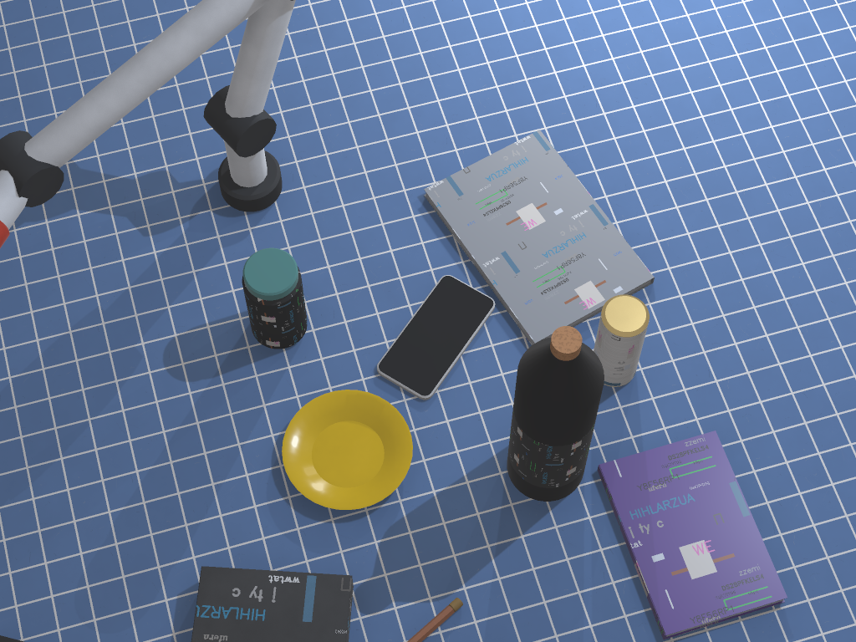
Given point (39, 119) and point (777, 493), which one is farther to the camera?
point (39, 119)

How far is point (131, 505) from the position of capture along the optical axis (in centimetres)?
182.0

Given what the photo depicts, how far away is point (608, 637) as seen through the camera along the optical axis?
5.740 feet

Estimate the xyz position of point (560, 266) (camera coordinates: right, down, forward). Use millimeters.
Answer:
(159, -66, 1949)

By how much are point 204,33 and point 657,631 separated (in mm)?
806

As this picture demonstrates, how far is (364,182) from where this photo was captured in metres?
2.021

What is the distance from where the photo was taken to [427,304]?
1.931m

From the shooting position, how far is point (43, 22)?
2.137 metres

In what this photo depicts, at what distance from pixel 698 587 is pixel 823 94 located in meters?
0.699

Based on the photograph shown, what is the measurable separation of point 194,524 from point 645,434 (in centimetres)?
52.1

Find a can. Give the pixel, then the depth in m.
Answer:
[621, 338], 1.777 m

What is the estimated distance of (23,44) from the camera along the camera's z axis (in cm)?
212.0

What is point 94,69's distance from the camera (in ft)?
6.895

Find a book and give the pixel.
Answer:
(690, 534)

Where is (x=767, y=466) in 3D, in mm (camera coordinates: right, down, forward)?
(386, 165, 1843)

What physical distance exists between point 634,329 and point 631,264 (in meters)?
0.193

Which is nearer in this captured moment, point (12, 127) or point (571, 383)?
point (571, 383)

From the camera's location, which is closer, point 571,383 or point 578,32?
point 571,383

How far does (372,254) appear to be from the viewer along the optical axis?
197.3 centimetres
